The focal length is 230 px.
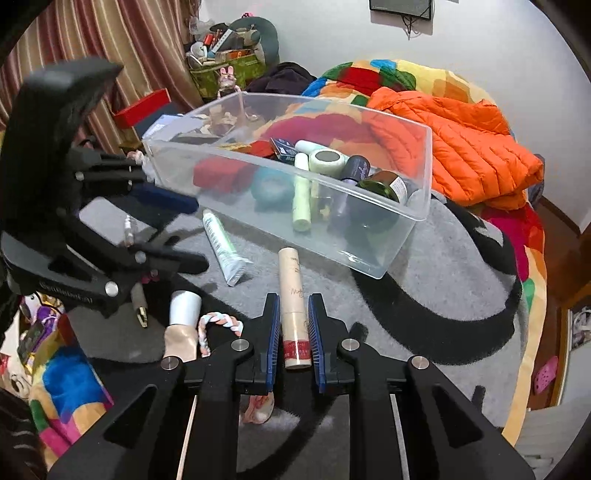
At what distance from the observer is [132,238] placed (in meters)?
0.194

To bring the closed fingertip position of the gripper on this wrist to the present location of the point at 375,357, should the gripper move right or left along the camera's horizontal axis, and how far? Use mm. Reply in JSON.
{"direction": "right", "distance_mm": 29}

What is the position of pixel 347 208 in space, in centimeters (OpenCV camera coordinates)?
(3.2, -2.0, 12.6)

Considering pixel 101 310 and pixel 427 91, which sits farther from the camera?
pixel 427 91

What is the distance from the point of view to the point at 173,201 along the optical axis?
0.539ft

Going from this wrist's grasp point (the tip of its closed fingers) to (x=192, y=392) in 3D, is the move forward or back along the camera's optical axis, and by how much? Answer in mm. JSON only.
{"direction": "back", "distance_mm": 68}

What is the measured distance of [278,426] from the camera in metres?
0.100

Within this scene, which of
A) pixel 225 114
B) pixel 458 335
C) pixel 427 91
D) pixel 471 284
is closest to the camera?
pixel 458 335

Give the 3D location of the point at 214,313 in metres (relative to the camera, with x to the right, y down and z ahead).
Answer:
(-0.051, 0.046, 0.141)

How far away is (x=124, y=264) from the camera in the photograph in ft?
0.318

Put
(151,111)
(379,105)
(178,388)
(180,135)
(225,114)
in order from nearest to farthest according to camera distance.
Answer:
(178,388)
(180,135)
(225,114)
(379,105)
(151,111)

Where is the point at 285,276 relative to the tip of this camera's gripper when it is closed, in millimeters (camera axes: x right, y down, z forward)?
(-4, -19, 1)

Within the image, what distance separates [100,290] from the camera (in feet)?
0.255

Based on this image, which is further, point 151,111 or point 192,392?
point 151,111

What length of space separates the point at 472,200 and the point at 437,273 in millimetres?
276

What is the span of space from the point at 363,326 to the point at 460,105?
58.5 centimetres

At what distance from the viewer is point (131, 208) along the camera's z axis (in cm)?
23.0

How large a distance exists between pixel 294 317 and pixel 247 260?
2.76 inches

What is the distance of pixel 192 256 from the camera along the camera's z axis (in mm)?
136

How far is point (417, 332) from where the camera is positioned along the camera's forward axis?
0.134 metres

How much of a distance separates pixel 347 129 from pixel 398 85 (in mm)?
619

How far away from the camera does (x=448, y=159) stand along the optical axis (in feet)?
1.116

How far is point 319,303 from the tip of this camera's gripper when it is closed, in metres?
0.025

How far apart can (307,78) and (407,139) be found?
95.2 centimetres

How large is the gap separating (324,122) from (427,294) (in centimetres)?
21.7

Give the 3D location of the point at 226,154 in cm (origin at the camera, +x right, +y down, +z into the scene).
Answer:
(-4.3, -6.2, 14.3)
